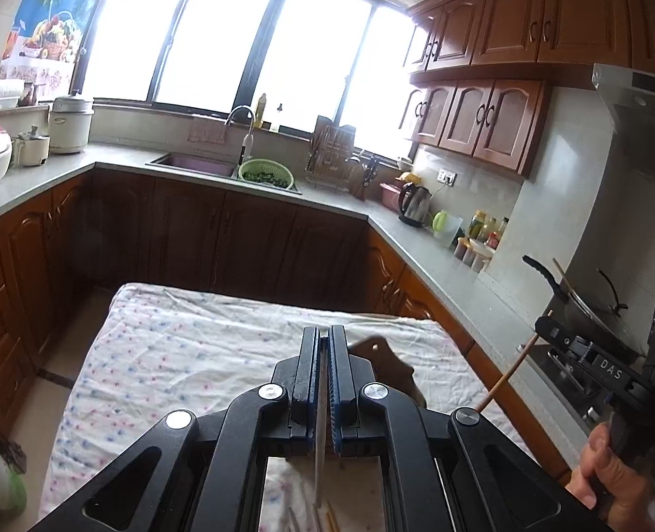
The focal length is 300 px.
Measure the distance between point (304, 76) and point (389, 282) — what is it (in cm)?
153.2

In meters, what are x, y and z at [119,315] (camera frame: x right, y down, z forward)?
(-0.379, 0.093, 0.444)

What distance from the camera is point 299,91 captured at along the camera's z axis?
1798 mm

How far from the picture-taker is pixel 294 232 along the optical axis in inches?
57.38

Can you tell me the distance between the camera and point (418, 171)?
2085 mm

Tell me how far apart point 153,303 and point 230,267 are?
3.234 ft

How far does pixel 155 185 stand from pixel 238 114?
77.2 cm

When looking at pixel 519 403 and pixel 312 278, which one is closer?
pixel 519 403

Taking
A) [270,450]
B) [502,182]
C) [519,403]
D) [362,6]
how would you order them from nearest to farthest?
[270,450]
[519,403]
[502,182]
[362,6]

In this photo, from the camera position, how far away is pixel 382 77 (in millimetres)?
1863

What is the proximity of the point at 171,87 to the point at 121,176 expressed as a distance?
3.049 feet

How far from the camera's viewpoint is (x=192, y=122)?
1556 mm

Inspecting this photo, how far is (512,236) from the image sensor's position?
995mm

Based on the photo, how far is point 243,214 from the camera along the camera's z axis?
135.8cm

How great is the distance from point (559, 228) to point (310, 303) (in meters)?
1.298

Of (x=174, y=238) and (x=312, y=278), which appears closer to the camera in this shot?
(x=174, y=238)

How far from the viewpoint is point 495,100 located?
1032 mm

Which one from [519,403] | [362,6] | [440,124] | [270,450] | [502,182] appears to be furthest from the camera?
[362,6]

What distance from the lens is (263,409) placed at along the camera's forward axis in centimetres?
7.2

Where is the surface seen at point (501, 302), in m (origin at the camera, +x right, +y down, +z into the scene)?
(0.642, 0.137, 0.963)

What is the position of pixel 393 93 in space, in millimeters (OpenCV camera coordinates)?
(502, -1278, 1927)

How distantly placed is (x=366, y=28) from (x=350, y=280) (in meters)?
1.798

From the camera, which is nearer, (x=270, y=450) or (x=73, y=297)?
(x=270, y=450)
